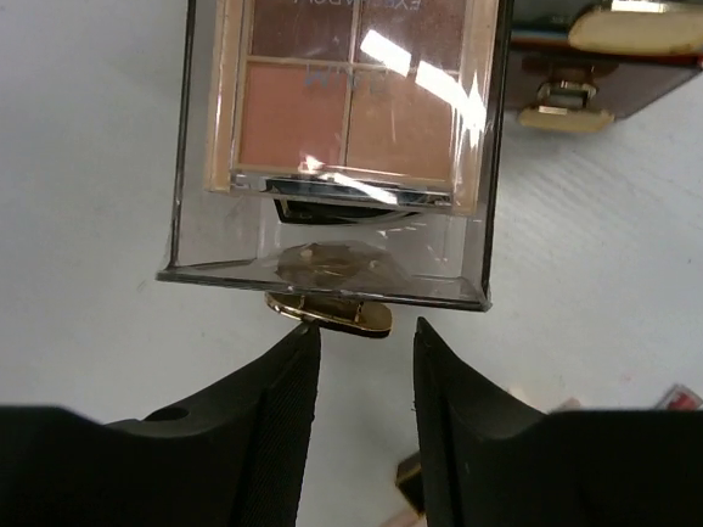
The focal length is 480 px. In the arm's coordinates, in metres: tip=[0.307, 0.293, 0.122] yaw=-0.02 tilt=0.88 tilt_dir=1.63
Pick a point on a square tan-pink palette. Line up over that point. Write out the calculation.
Square tan-pink palette: at (349, 87)
Spot straight below the gripper: (365, 329)
Gap right in the picture ≈ 0.002 m
Gap up in the picture ≈ 0.061 m
Picture right, in the arm's axes = (cos(yaw), sin(yaw)) = (cos(-0.02), sin(-0.02)) = (1.000, -0.020)
Picture up, in the arm's axes = (-sin(yaw), cos(yaw)) = (0.020, 1.000)
Move = gap right · picture right + gap up · picture up = 0.002 · (1.000, -0.020) + 0.061 · (0.020, 1.000) = (0.003, 0.061) m
New position = tip + move = (0.307, 0.293) + (0.003, 0.061) = (0.310, 0.354) m
Length of the move = √(0.003² + 0.061²) = 0.061 m
Already lined up (within 0.02 m)? 0.061 ≥ 0.02, so no
